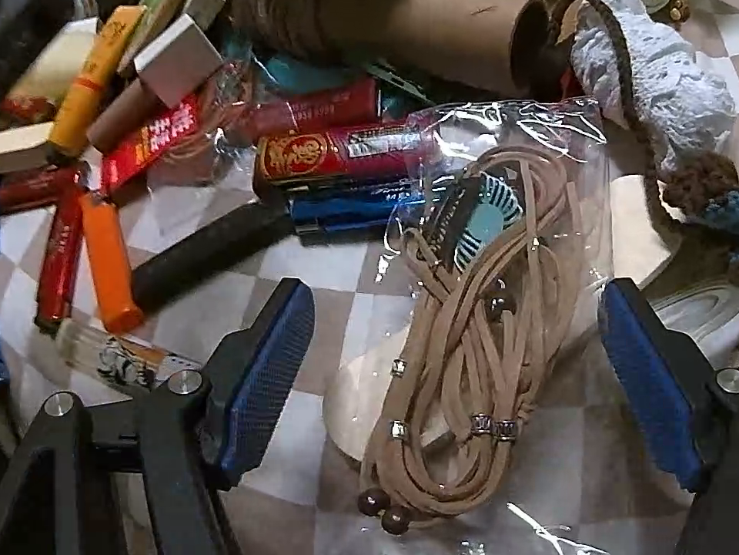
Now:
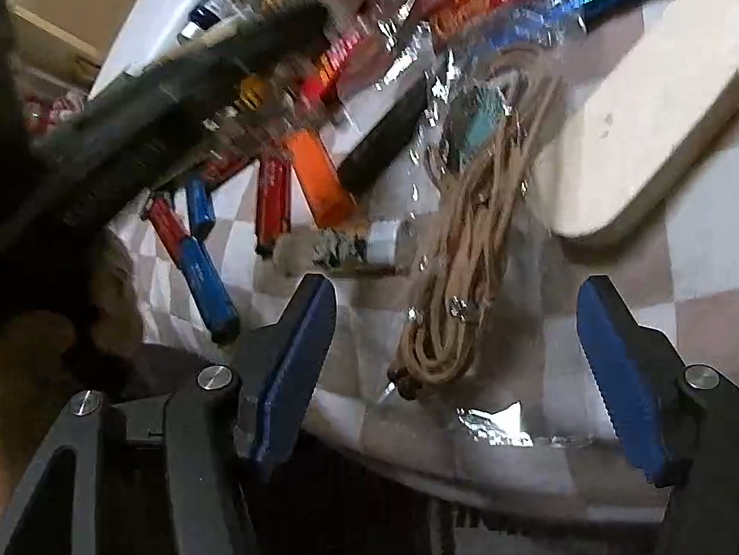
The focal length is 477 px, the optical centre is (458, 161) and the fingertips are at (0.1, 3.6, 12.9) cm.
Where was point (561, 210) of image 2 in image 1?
[339, 429]
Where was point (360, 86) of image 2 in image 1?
[174, 182]
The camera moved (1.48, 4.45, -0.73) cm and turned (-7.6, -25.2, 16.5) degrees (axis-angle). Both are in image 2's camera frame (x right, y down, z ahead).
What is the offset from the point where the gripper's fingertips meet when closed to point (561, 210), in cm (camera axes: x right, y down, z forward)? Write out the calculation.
In image 1: (339, 429)
Lens distortion: too large to triangulate
Depth ≈ 13.0 cm
Right of the camera = (x − centre x) × depth ÷ focal length = (561 − 458) × 13.0 ÷ 477 = 2.8 cm
Down from the camera = (y − centre y) × depth ÷ focal length = (210 − 161) × 13.0 ÷ 477 = 1.3 cm
From the fingertips = (right, down, depth) − fingertips = (2.8, 1.3, 13.0) − (0.1, 3.6, 12.9) = (2.7, -2.3, 0.1) cm
Is that point where the fingertips would close? no
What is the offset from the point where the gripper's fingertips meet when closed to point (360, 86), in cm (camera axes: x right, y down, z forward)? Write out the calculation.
In image 1: (174, 182)
Lens distortion: too large to triangulate
Depth ≈ 24.2 cm
Right of the camera ≈ -5.1 cm
Down from the camera ≈ -3.9 cm
From the fingertips = (right, down, depth) − fingertips = (-5.1, -3.9, 24.2) − (0.1, 3.6, 12.9) = (-5.2, -7.5, 11.3) cm
Is that point where the fingertips would close? no
